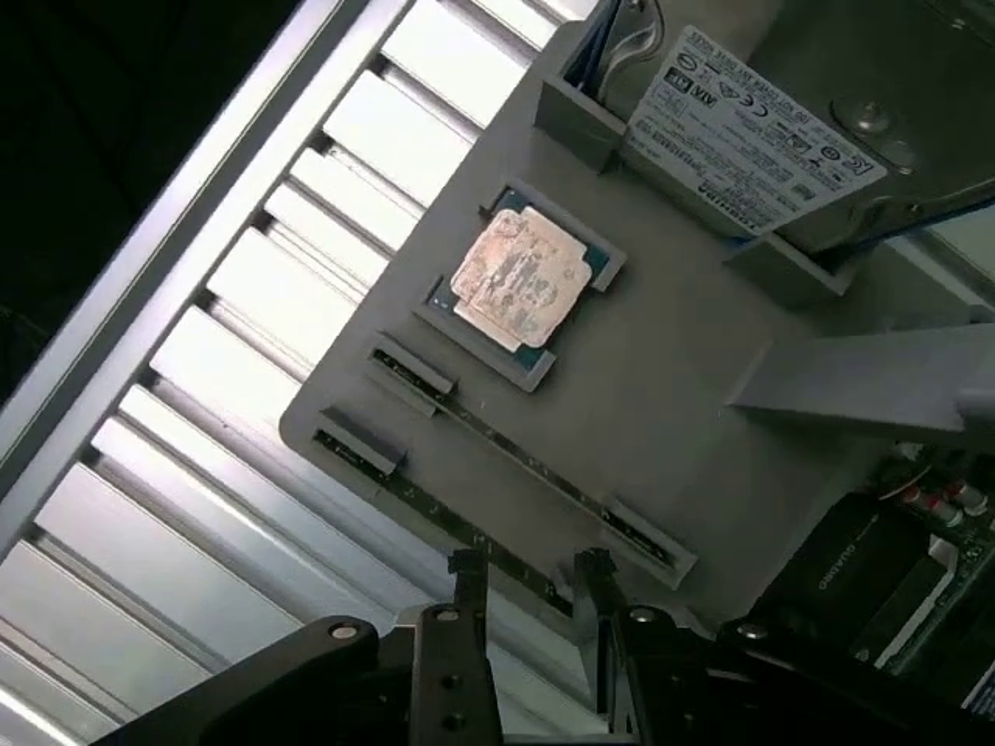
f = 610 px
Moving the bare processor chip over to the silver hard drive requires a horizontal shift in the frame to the right.
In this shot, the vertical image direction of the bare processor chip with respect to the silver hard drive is down.
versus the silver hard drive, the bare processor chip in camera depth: farther
